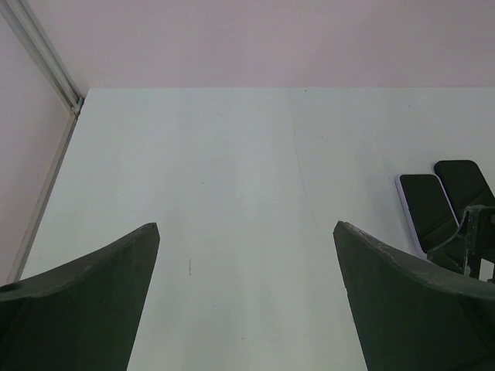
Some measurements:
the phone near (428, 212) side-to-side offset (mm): right by 293
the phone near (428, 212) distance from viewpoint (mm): 488
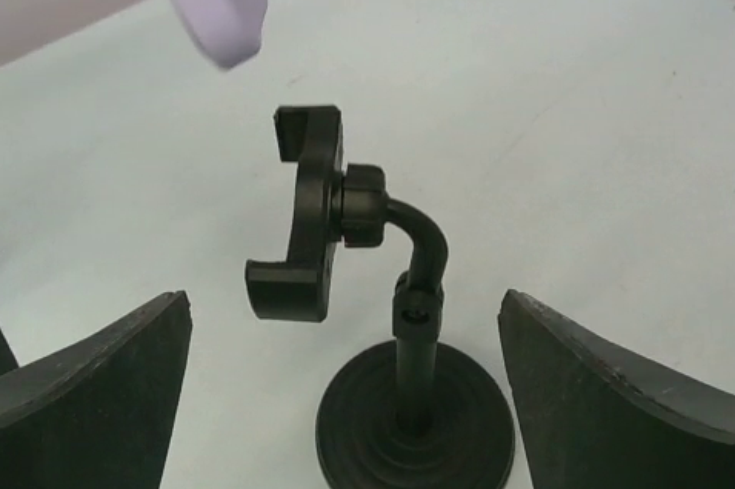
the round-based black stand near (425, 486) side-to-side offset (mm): right by 42
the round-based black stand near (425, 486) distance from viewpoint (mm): 320
